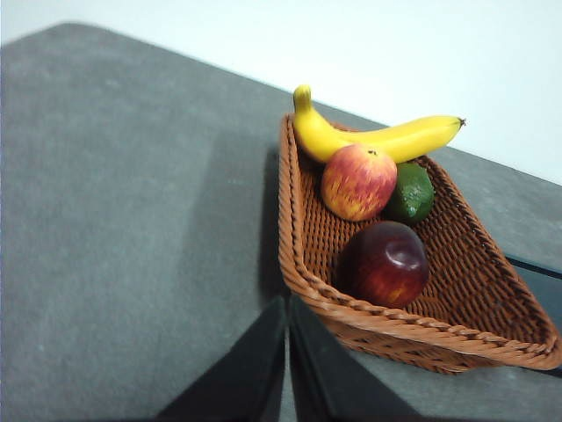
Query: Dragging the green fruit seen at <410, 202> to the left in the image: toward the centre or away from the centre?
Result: Toward the centre
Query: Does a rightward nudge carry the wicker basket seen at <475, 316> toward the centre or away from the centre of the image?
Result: Away from the centre
